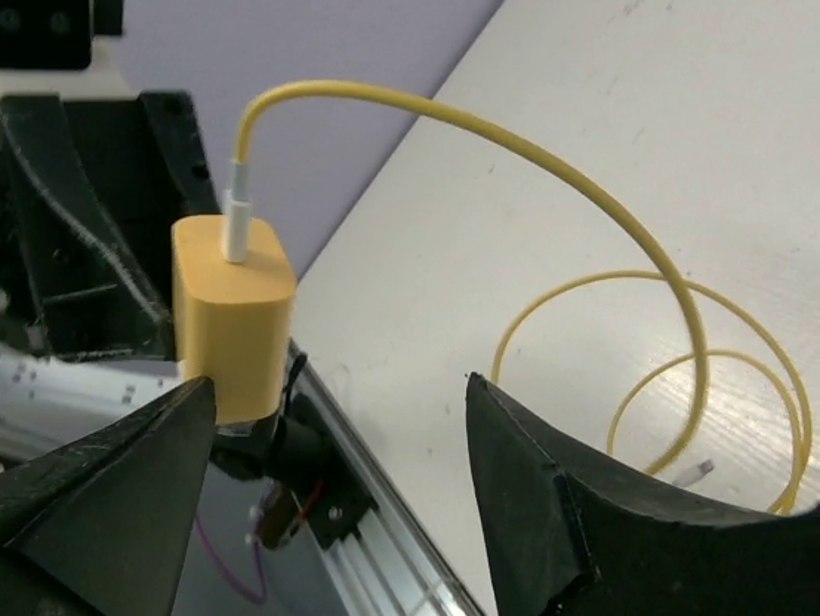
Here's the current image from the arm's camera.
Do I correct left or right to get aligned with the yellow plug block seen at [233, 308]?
Left.
